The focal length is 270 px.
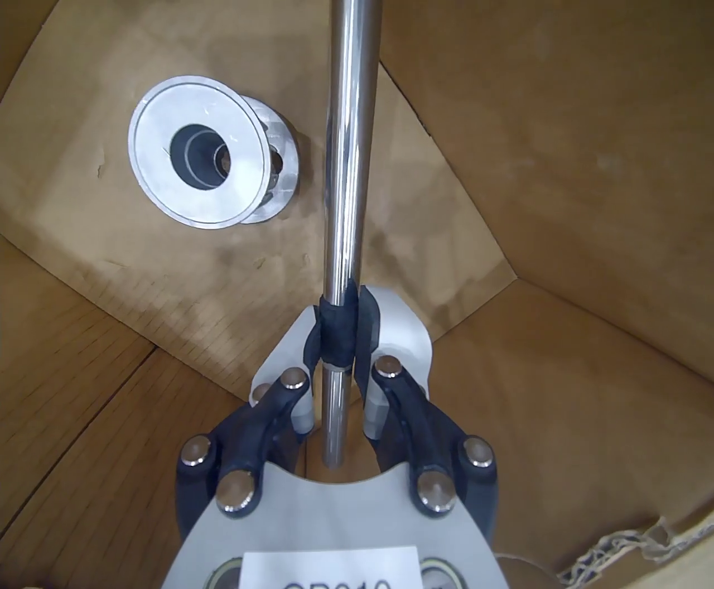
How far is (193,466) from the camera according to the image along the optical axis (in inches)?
2.67

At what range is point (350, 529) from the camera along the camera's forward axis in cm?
5.8
